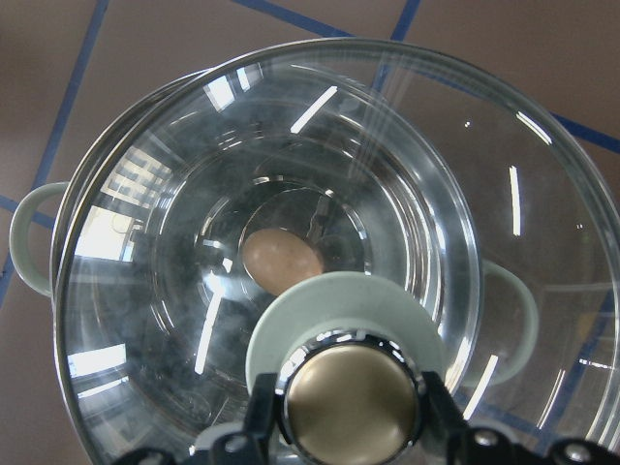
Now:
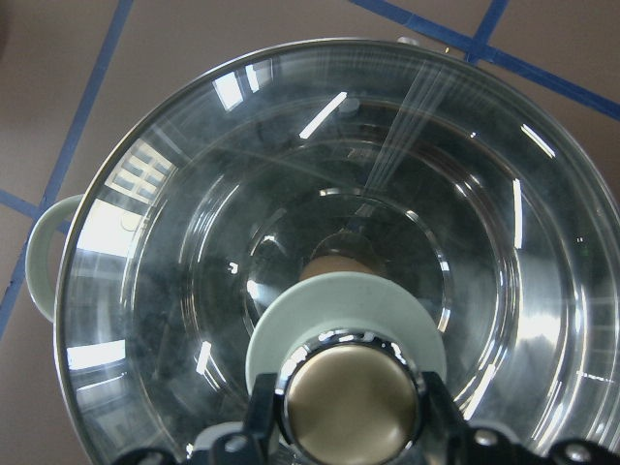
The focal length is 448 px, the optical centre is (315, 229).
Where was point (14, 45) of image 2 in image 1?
[0, 67]
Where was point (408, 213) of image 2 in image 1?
[330, 194]
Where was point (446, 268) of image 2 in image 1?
[364, 239]
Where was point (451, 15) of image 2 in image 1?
[367, 29]
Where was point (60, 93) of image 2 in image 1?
[40, 107]
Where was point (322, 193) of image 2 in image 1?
[258, 180]
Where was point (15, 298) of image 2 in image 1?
[6, 286]
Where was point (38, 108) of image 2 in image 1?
[22, 121]
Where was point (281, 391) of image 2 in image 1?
moved
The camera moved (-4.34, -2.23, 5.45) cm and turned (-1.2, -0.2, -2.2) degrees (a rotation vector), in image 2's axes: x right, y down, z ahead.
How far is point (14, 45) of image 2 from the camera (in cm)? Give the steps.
In image 1: (0, 67)
Lens distortion: small
Without the rotation = (0, 67) rotated by (1.2, 0.2, 2.2) degrees = (6, 45)
Disparity in x = 6 - 14 = -8 px, too small to triangulate
Depth ≈ 33.3 cm
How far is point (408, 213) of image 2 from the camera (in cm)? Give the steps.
In image 1: (330, 194)
Lens distortion: small
Without the rotation = (330, 194) rotated by (1.2, 0.2, 2.2) degrees = (333, 185)
Disparity in x = 333 - 408 = -75 px
Pixels from centre = 333 - 315 = 18 px
Depth = (focal length * move right - pixels from centre * move ahead) / disparity = (448 * (-4.34) - 18 * 5.45) / (-75) = (-1944.32 - 98.1) / (-75) = -2042.42 / (-75) = 27.2 cm
